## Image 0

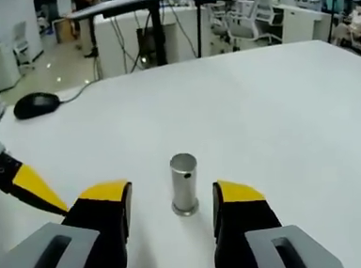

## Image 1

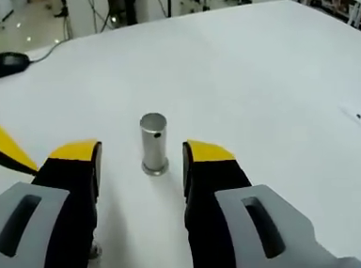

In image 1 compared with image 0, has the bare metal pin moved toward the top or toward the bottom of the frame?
toward the top
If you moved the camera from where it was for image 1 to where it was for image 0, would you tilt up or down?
up
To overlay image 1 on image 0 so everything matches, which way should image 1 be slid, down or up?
down
